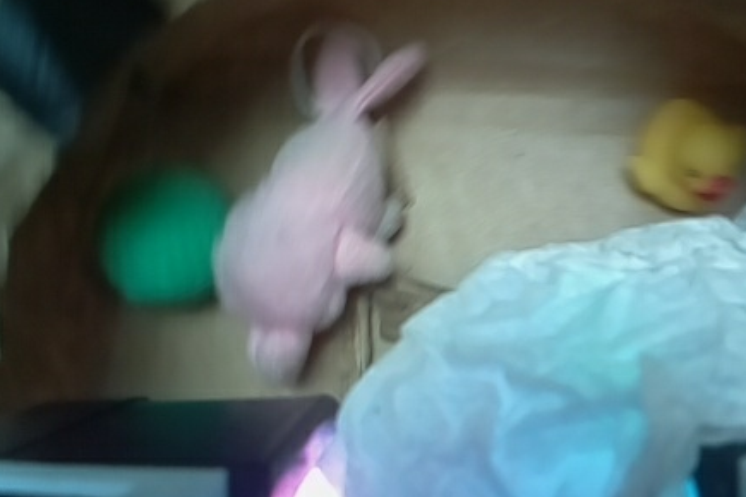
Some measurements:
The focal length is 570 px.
I'm curious how wide the duck at [686, 163] is. I need it in m. -> 0.031
the depth at the duck at [686, 163], in m? -> 0.162
